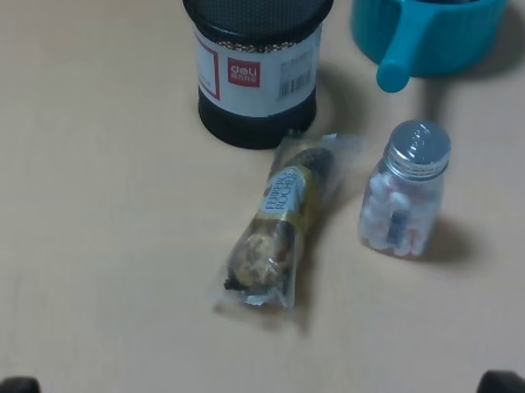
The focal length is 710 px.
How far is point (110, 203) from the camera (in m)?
0.46
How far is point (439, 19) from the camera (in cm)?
45.1
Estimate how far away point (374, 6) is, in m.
0.48
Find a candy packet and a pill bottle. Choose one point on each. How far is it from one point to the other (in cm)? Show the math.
Candy packet: at (278, 227), depth ≈ 39.6 cm
Pill bottle: at (404, 205), depth ≈ 38.6 cm
Offset in the image plane ≈ 6.8 cm
Depth offset = 39.6 - 38.6 = 1.0 cm
Distance = sqrt(offset in the image plane^2 + depth offset^2) = sqrt(6.8^2 + 1.0^2) = 6.9 cm
